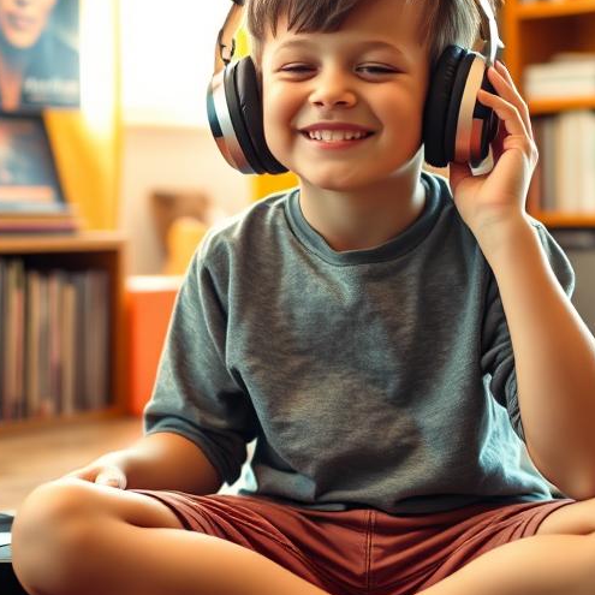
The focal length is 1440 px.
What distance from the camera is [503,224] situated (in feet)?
3.46

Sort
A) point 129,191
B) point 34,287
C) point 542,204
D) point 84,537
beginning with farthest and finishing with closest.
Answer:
point 542,204, point 129,191, point 34,287, point 84,537

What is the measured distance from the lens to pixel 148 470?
1147mm

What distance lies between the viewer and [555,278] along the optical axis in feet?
3.55

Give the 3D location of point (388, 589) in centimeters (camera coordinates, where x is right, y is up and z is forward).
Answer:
(7, -22, 111)

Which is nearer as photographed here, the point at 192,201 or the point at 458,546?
the point at 458,546

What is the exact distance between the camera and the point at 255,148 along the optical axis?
115 centimetres

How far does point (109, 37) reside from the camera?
278 cm

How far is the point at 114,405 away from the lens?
263cm

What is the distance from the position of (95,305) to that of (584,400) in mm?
1696

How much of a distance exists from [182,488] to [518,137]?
0.39 metres

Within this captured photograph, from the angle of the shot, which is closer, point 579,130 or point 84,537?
point 84,537

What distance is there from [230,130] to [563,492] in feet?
1.27

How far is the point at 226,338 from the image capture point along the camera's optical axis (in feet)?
3.92

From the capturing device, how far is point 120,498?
1022 mm

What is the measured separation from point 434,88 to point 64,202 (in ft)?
5.65

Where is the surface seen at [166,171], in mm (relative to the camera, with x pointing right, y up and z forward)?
(-289, 279, 3180)

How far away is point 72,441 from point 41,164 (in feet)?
2.05

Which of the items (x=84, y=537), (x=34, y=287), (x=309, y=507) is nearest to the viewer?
(x=84, y=537)

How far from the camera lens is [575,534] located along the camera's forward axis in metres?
1.00

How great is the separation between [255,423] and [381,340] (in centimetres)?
16

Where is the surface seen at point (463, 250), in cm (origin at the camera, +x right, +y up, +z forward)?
(13, 4, 116)

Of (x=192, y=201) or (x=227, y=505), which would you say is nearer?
(x=227, y=505)
